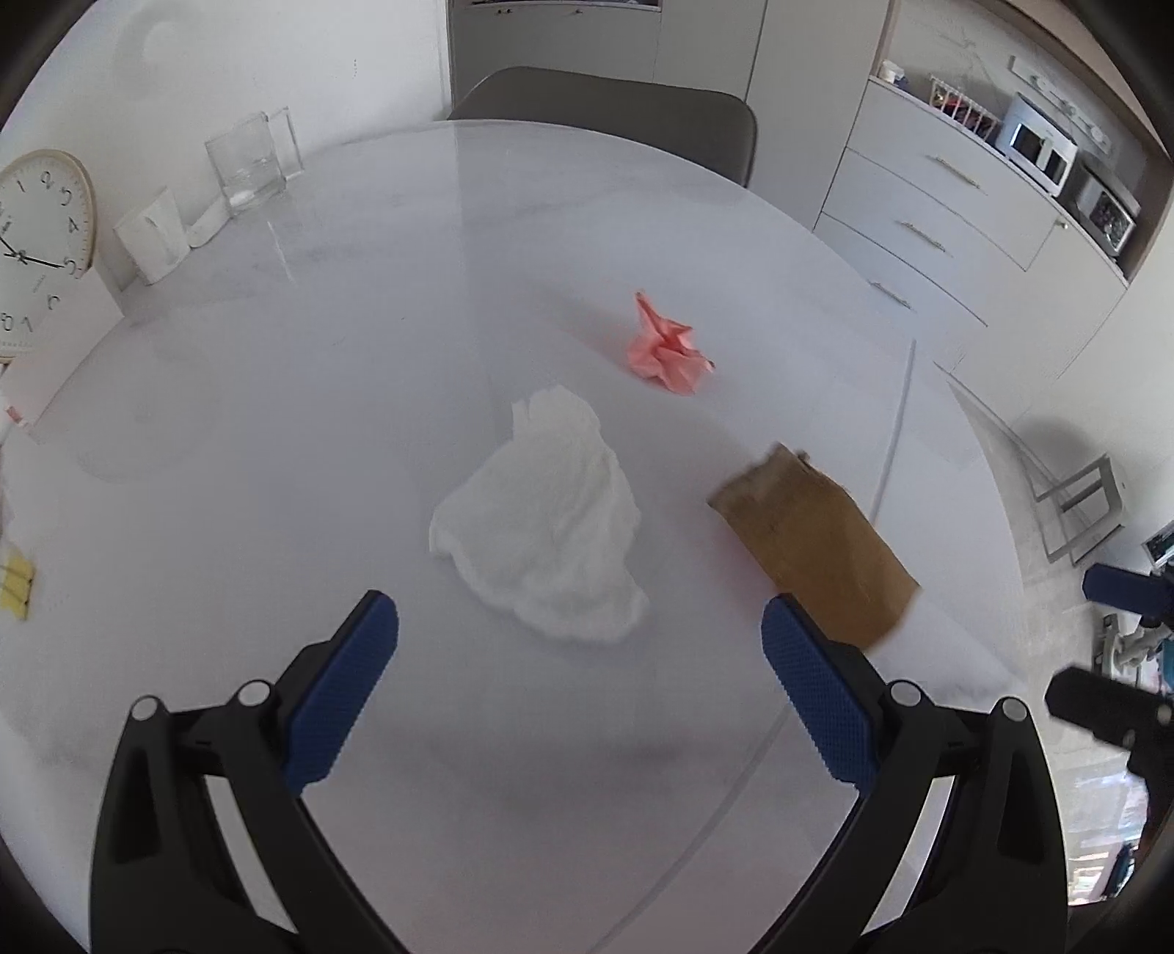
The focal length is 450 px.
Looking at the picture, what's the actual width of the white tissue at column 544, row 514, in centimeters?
Around 8.3 cm across.

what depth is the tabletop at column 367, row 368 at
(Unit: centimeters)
24.4 cm or so.

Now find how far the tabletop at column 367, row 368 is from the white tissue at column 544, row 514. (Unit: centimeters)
Close to 14.9 cm.

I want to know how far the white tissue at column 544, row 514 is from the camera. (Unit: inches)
About 7.4 in.

